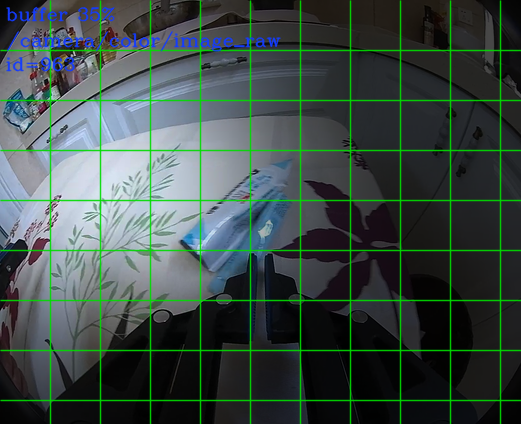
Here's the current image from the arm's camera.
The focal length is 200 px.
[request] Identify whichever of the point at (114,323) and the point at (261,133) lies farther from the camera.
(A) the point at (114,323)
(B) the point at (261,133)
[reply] (B)
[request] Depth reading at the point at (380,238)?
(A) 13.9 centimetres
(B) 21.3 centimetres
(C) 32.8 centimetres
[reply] (A)
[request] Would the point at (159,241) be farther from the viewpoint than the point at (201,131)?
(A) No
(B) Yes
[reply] (A)
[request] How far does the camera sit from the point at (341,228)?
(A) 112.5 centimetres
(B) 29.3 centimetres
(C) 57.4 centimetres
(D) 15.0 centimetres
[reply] (D)
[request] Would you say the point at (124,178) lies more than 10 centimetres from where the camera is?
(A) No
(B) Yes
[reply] (B)
